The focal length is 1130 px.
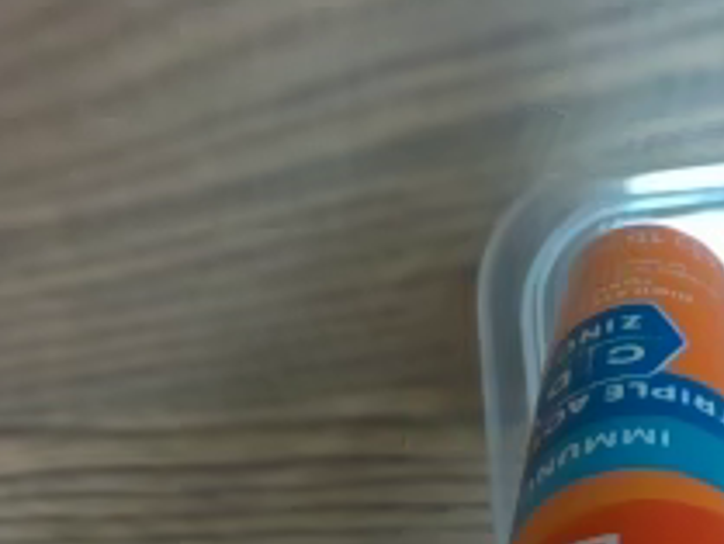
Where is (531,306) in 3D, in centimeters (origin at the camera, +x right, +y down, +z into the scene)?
(4.1, 0.8, 27.2)

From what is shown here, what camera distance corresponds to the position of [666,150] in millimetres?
265

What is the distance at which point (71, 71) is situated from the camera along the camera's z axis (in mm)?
285

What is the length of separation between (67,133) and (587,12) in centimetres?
12.3

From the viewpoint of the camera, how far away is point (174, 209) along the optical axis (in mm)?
283

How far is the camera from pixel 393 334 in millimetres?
278

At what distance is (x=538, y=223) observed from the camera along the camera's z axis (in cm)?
27.1

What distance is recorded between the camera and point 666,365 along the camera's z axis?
4.78 inches

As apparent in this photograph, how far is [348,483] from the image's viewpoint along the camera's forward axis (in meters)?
0.282

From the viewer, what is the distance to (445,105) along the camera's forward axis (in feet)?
0.894

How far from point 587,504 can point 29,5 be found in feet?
0.725

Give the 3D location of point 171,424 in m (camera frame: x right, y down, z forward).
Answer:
(-0.044, 0.037, 0.287)

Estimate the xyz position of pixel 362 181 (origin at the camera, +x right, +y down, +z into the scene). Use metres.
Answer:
(0.002, -0.021, 0.276)

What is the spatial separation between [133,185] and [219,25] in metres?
0.042

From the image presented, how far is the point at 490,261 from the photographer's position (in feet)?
0.896

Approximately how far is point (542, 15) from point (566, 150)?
0.102ft

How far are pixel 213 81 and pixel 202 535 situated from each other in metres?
0.109
